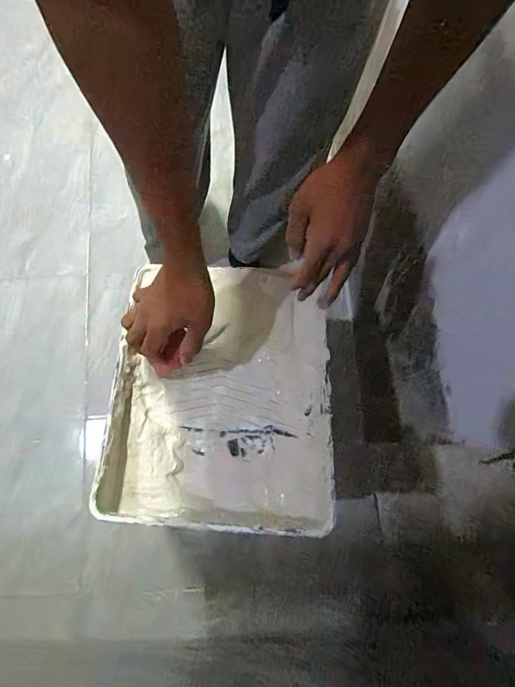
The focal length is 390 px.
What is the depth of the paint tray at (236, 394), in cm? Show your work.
Endpoints: (210, 267), (212, 530)
Physical size ≈ 34.2 cm
Size in the image = √((212 − 210)² + (530 − 267)²) = 263 px
Depth = focal length × physical size ÷ size in the image = 390 × 34.2 ÷ 263 = 50.7 cm
